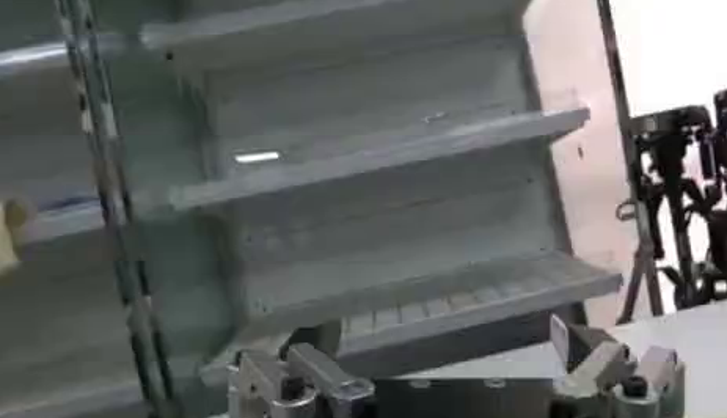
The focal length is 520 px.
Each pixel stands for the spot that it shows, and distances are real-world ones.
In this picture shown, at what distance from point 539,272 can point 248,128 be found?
0.862m

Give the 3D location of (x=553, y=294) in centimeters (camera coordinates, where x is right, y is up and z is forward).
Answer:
(40.4, -18.2, 106.5)

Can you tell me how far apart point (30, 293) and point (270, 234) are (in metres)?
0.643

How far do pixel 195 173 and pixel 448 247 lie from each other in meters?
0.691

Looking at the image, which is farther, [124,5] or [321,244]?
[321,244]

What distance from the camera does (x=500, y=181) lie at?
1425 mm

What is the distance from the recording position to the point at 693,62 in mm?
1603

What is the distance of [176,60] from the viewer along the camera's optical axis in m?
1.254

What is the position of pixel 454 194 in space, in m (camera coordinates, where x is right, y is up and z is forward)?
(0.256, 0.042, 1.428)

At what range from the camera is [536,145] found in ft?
4.647

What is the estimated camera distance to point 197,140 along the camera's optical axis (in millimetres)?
1410

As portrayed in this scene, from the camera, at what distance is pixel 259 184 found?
107.3 centimetres

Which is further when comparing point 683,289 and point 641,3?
point 641,3

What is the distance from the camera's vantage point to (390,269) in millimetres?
1440

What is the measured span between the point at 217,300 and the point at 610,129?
1.154 m

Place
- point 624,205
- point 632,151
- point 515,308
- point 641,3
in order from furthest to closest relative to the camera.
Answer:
point 641,3, point 624,205, point 515,308, point 632,151

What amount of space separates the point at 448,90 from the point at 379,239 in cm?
46.3

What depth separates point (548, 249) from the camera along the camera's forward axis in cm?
142.6

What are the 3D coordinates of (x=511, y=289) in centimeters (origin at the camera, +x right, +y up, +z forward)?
(33.1, -18.1, 113.3)

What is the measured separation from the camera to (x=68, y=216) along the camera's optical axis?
3.609ft

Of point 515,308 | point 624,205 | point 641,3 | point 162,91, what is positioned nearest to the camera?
point 515,308

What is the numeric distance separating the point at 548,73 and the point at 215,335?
1131 millimetres

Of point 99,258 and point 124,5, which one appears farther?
point 99,258
